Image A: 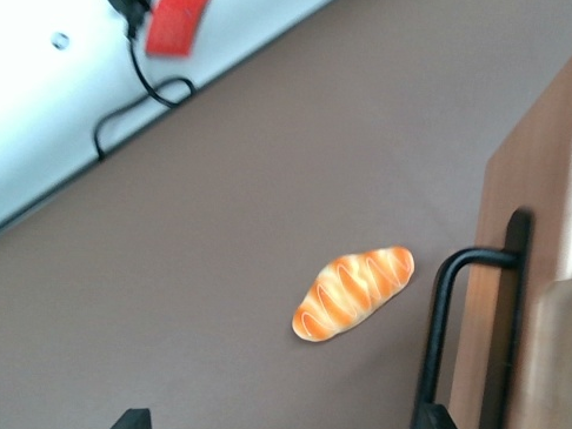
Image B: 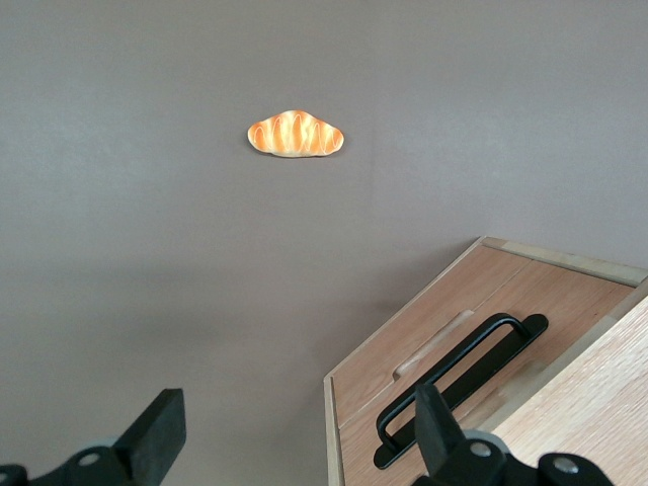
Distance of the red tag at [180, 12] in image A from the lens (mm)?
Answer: Roughly 495 mm.
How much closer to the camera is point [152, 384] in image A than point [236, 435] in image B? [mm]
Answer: 169 mm.
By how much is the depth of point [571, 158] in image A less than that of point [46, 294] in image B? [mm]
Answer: 415 mm.
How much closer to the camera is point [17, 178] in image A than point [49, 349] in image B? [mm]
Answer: 84 mm.
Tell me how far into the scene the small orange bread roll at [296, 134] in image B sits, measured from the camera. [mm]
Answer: Roughly 538 mm.
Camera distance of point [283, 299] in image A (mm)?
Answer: Roughly 445 mm.
